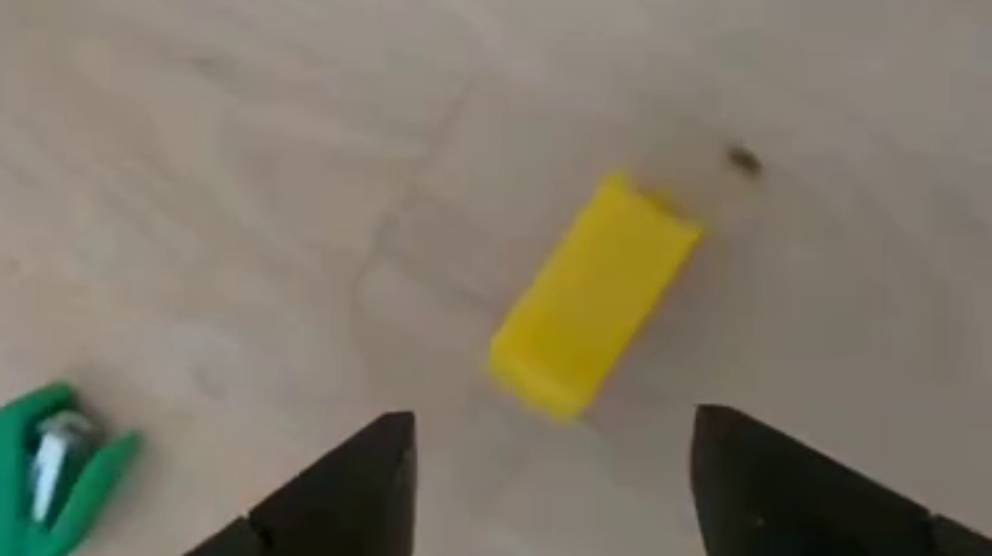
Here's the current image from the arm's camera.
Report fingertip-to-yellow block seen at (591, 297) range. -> Around 0.029 metres
